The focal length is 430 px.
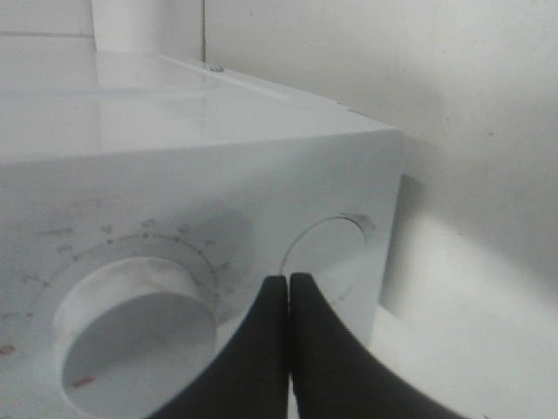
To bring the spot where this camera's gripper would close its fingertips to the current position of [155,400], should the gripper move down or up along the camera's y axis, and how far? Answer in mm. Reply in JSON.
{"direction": "down", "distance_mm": 21}

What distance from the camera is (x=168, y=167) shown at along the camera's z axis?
0.342 feet

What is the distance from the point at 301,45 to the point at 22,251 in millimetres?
164

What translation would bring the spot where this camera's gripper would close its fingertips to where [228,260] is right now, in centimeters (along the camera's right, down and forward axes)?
(-1.4, -1.3, 0.1)

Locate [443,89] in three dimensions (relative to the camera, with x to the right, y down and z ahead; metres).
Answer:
(0.055, -0.035, 0.149)

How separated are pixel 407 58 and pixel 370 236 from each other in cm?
6.8

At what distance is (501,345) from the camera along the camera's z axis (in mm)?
138

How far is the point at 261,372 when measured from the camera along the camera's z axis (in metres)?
0.072

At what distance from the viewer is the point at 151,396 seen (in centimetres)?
11.1

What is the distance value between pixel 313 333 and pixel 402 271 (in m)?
0.094

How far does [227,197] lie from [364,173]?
0.045 m

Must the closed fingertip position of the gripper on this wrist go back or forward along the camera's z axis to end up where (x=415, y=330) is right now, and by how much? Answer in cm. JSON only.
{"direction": "forward", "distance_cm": 4.8}

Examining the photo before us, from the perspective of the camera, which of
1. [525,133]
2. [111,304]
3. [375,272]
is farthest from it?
[375,272]

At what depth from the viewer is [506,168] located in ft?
0.428

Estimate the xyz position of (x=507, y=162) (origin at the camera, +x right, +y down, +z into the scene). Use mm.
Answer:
(68, -9, 130)

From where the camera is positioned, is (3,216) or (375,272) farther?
(375,272)

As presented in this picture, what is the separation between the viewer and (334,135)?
0.431 ft

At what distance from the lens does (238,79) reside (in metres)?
0.229

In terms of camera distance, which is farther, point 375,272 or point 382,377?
point 375,272

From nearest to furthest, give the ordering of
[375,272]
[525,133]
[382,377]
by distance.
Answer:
[382,377] < [525,133] < [375,272]

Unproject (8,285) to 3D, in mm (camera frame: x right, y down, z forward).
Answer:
(-59, 20, 96)

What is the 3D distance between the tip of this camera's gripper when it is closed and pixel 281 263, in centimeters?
1.5

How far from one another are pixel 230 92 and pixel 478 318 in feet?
0.425

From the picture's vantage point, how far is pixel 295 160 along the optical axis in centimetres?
12.1

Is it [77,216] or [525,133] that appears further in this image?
[525,133]

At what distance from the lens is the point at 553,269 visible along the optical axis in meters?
0.122

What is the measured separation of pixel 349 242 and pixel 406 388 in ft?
0.238
